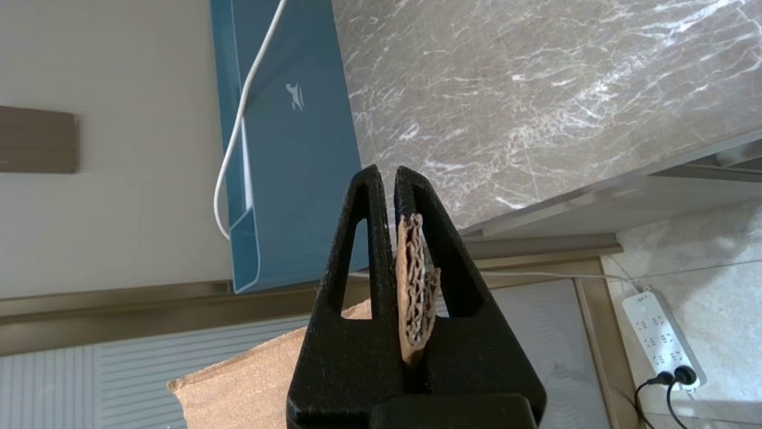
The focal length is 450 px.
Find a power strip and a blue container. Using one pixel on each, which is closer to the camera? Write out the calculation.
Power strip: pixel (661, 334), depth ≈ 113.5 cm
Blue container: pixel (293, 117), depth ≈ 69.4 cm
Depths: 69.4 < 113.5
Answer: blue container
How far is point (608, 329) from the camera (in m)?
1.24
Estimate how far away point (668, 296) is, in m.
1.14
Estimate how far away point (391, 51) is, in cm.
66.6
